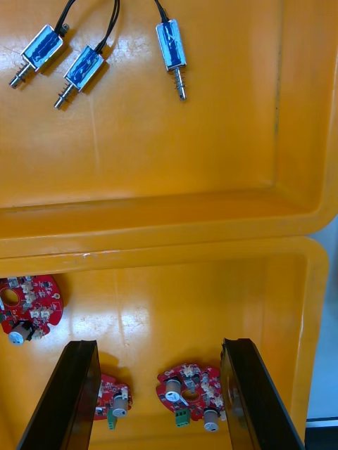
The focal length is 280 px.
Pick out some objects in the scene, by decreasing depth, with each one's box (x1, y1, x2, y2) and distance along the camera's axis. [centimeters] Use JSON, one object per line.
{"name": "red circuit board", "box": [156, 364, 225, 421], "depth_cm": 29.3}
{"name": "red circuit board", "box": [94, 374, 132, 420], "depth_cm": 28.9}
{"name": "yellow plastic tray", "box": [0, 238, 327, 450], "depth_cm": 27.5}
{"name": "red circuit board", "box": [0, 275, 63, 335], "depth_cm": 24.8}
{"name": "yellow plastic tray", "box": [0, 0, 338, 257], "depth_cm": 23.2}

